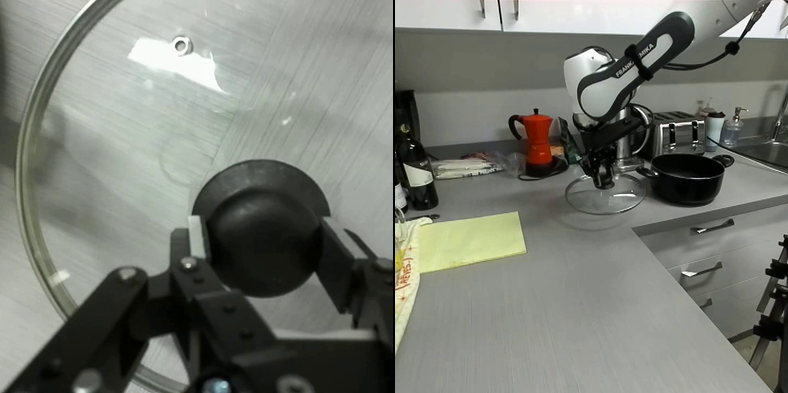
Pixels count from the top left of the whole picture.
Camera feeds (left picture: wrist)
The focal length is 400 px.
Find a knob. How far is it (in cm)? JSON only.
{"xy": [263, 223], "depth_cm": 15.5}
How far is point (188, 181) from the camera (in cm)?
28.0
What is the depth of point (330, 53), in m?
0.24
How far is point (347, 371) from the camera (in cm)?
8.7
